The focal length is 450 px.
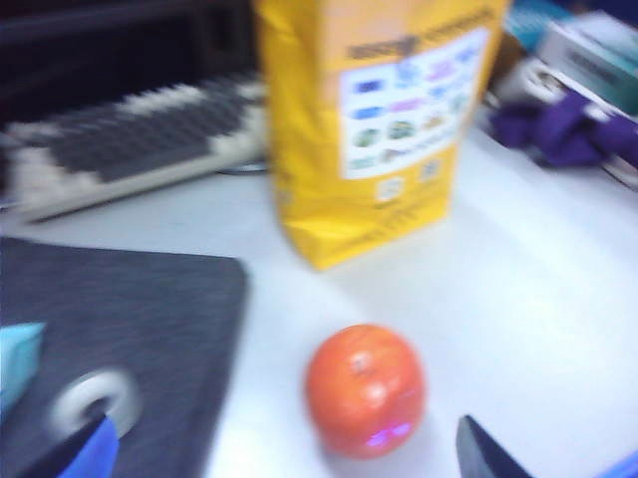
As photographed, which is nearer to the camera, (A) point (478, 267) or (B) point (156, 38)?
(A) point (478, 267)

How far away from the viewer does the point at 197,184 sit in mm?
509

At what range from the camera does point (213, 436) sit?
308 mm

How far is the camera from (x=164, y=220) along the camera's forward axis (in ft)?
1.53

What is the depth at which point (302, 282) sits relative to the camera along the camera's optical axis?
1.325 ft

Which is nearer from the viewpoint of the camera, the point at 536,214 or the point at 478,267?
the point at 478,267

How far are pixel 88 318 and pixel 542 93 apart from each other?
52.2 cm

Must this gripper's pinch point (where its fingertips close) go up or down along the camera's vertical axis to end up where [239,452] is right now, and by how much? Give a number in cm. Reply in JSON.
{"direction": "down", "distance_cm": 10.3}

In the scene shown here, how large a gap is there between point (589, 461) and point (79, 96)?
24.10 inches

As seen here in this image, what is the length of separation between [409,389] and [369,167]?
0.16 meters

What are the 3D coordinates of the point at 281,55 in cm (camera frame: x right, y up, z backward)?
(-3.1, 12.4, -30.3)

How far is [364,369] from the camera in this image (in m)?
0.26

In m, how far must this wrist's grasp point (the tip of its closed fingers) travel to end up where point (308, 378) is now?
0.19

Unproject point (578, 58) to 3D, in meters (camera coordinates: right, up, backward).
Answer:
(0.284, 0.206, -0.513)

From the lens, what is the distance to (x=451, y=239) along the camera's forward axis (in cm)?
44.0

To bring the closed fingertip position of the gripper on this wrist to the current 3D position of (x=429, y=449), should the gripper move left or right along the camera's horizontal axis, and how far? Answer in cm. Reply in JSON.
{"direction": "right", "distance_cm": 7.6}

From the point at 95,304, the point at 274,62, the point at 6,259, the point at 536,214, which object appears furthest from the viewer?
the point at 536,214

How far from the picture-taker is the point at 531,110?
0.54 metres

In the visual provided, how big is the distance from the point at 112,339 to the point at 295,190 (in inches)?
6.97

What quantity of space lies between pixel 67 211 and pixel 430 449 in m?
0.42

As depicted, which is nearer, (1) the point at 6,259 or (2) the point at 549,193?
(1) the point at 6,259

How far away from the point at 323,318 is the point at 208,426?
120 millimetres

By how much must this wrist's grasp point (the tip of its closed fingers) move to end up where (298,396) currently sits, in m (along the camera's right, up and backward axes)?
(-0.012, -0.075, -0.232)

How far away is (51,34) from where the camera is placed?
39.6 centimetres

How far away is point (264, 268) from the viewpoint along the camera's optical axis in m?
0.42

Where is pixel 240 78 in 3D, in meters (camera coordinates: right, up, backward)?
(-0.112, 0.209, -0.584)

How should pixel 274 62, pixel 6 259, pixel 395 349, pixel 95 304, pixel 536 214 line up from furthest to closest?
1. pixel 536 214
2. pixel 6 259
3. pixel 95 304
4. pixel 274 62
5. pixel 395 349
